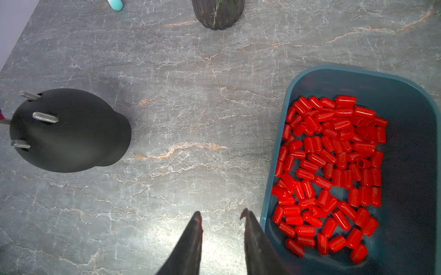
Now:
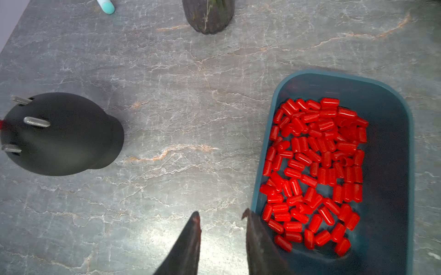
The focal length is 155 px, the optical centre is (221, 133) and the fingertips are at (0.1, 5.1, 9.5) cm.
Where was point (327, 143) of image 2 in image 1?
[342, 144]
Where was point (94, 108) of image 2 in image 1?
[102, 104]
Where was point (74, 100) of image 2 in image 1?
[82, 96]
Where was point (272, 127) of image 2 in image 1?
[284, 125]
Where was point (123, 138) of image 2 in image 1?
[130, 135]
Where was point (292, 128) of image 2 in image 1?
[305, 126]
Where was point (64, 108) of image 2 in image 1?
[73, 104]
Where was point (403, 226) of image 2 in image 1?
[429, 234]
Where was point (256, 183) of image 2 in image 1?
[267, 184]
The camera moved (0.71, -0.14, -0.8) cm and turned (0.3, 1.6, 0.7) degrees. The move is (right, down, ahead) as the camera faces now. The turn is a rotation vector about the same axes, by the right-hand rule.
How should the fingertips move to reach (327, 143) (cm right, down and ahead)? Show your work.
In image 1: (342, 144)
Lens distortion: small
Without the rotation = (342, 144) rotated by (-0.3, -1.6, -0.7) degrees = (335, 143)
Shift in x = 335 - 327 = 8 px, too small to triangulate
Depth: about 23.6 cm
Right of the camera = (x - centre x) * depth / focal length = (327 - 221) * 23.6 / 155 = 16.1 cm
Down from the camera = (y - centre y) * depth / focal length = (143 - 133) * 23.6 / 155 = 1.5 cm
From the fingertips = (right, down, depth) - fingertips = (16.1, 1.5, 23.6) - (0.1, 5.1, 9.5) = (16.0, -3.6, 14.1) cm
Would closing now pinch that exact spot? no
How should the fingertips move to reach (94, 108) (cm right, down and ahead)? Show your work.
In image 1: (102, 104)
Lens distortion: small
Without the rotation = (102, 104) rotated by (-0.3, -1.6, -0.7) degrees = (95, 106)
Shift in y = 106 - 108 = -2 px, too small to triangulate
Depth: about 24.0 cm
Right of the camera: about -19.7 cm
Down from the camera: about -3.7 cm
From the fingertips = (right, down, depth) - fingertips = (-19.7, -3.7, 24.0) - (0.1, 5.1, 9.5) = (-19.8, -8.8, 14.5) cm
Would closing now pinch that exact spot? no
